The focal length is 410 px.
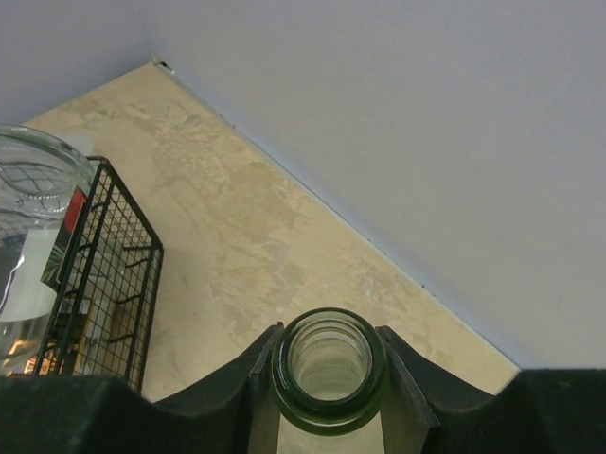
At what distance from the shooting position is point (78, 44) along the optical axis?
60.3 cm

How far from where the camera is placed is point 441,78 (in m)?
0.282

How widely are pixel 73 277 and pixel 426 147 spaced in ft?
0.929

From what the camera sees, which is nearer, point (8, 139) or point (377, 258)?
point (8, 139)

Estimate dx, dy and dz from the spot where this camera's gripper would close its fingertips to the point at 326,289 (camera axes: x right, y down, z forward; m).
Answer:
(0.016, 0.030, 0.298)

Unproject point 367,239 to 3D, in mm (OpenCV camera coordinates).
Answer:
(76, 15, 476)

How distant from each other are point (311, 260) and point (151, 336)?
7.12 inches

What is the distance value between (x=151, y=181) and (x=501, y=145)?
0.415 m

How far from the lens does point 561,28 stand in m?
0.207

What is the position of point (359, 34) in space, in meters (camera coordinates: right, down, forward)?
(0.044, -0.150, 0.318)

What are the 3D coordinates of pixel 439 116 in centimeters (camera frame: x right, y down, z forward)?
(10.3, -8.3, 30.3)

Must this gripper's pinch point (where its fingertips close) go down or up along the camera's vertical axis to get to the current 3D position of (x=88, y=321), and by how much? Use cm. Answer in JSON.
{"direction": "down", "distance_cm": 3.6}

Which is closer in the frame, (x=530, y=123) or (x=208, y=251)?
(x=530, y=123)

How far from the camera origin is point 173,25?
557 mm

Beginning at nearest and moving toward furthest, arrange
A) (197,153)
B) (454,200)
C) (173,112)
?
(454,200) → (197,153) → (173,112)

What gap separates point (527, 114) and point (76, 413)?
0.922ft

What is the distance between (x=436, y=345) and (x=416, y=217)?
0.133 meters

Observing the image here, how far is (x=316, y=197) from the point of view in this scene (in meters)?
0.517

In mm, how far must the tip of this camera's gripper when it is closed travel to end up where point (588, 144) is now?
198

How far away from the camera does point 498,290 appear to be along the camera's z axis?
362 millimetres

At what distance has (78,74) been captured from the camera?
24.66 inches

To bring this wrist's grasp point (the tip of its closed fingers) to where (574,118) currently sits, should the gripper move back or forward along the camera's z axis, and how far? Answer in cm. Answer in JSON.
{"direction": "forward", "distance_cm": 8.1}

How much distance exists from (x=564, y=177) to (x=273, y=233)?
31.2 centimetres

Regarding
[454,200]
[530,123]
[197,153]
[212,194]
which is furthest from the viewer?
[197,153]

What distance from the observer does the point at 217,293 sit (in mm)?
446

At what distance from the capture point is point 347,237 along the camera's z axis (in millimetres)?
477

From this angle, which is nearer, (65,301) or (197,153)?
(65,301)
